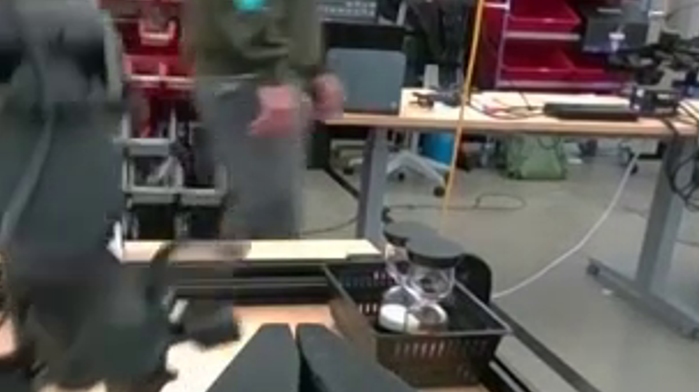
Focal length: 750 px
Seen from the camera, which is farther off, the spot at pixel (132, 360) or the spot at pixel (603, 252)?
A. the spot at pixel (603, 252)
B. the spot at pixel (132, 360)
=> A
In terms of distance to the camera, which is greater: the spot at pixel (660, 236) or the spot at pixel (356, 21)?
A. the spot at pixel (356, 21)
B. the spot at pixel (660, 236)
=> B
How much distance separates the camera from the spot at pixel (679, 72)?
A. 4.64 meters
B. 3.26 meters
C. 2.30 meters
=> B
